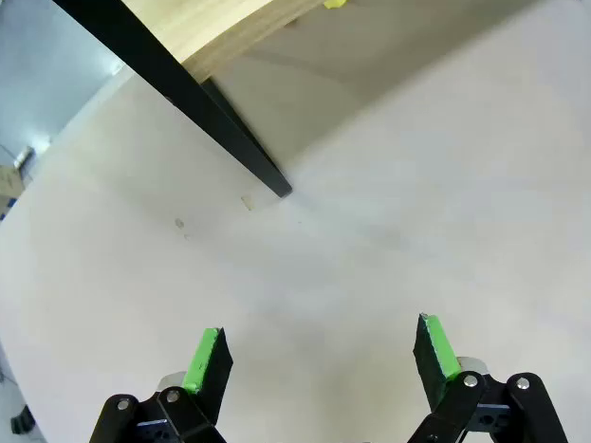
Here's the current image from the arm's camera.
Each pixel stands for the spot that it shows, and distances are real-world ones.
1. The spot at pixel (293, 234) is how far from the spot at pixel (453, 230)?
Approx. 11.5 cm.
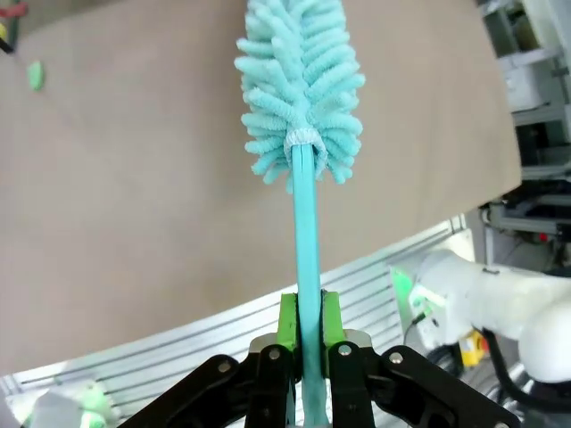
2. The spot at pixel (401, 99) is how far from the spot at pixel (560, 204)?
Approx. 201.3 cm.
